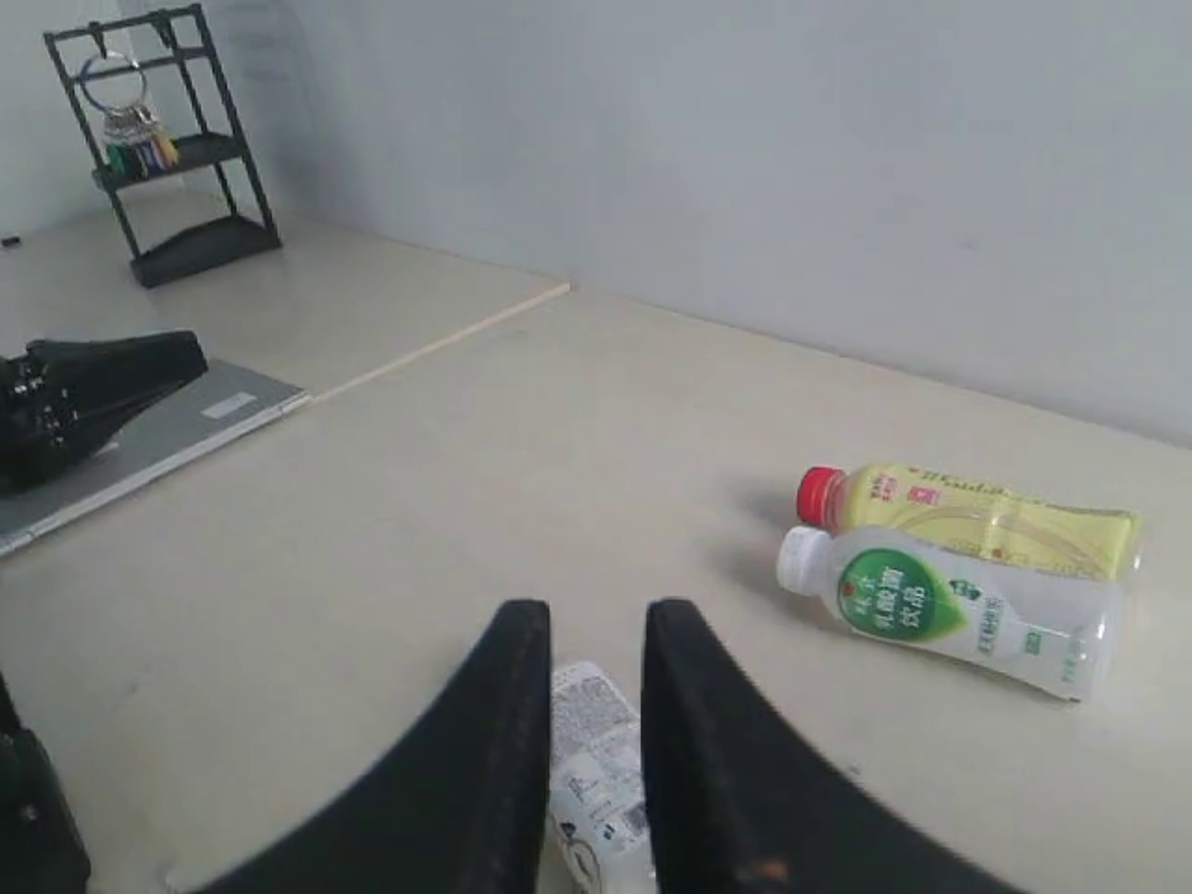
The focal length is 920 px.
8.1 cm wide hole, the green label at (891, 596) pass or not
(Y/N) Y.
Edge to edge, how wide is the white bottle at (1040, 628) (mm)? I'd estimate 54 mm.
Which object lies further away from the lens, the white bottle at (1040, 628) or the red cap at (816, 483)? the red cap
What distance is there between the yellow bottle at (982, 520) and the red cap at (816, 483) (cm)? Around 11.2 cm.
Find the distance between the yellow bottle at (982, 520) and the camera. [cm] Depth: 54.5 cm.
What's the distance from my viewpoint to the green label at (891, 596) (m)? Roughly 0.513 m from the viewpoint.
